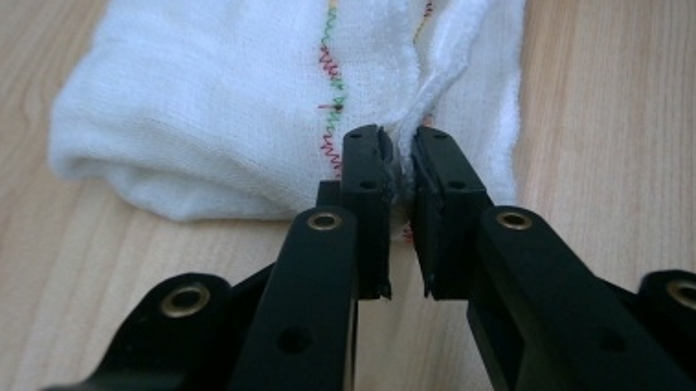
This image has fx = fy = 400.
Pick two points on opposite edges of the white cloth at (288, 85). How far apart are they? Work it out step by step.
True size ≈ 13.0 cm
Edge pixels: (67, 85), (516, 85)
Size in the image = 516 - 67 = 449 px
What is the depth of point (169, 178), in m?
0.11
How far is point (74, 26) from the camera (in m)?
0.17
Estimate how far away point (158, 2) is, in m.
0.12
